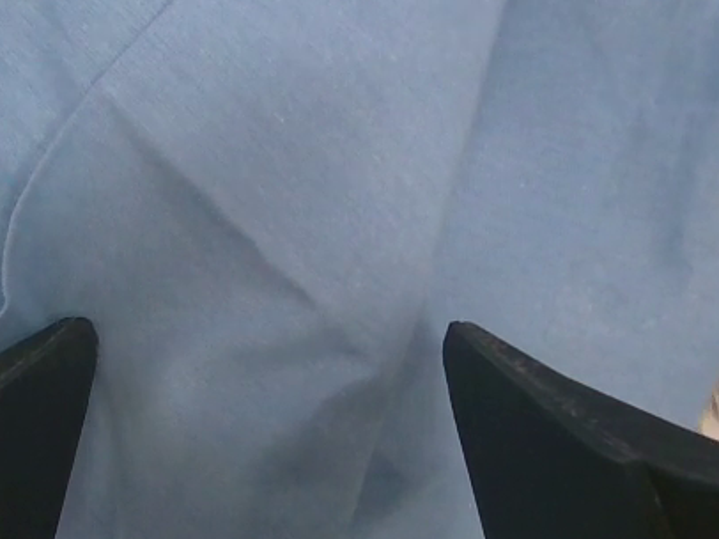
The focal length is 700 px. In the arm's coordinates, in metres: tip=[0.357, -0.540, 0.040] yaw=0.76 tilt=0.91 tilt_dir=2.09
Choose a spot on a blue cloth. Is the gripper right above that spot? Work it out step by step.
Blue cloth: at (270, 96)
Where the gripper would land: (266, 336)
Offset right in the picture ≈ -0.001 m
Offset up in the picture ≈ 0.050 m
Picture right, in the arm's axes = (cos(yaw), sin(yaw)) = (cos(0.76), sin(0.76)) = (0.725, 0.689)
Picture up, in the arm's axes = (-sin(yaw), cos(yaw)) = (-0.689, 0.725)
Move = offset right × picture right + offset up × picture up = -0.001 × (0.725, 0.689) + 0.050 × (-0.689, 0.725) = (-0.035, 0.036) m
Target = tip + move = (0.357, -0.540) + (-0.035, 0.036) = (0.322, -0.504) m
Distance to move = √((-0.035)² + 0.036²) = 0.050 m
Lined up (within 0.02 m)? 0.050 ≥ 0.02, so no
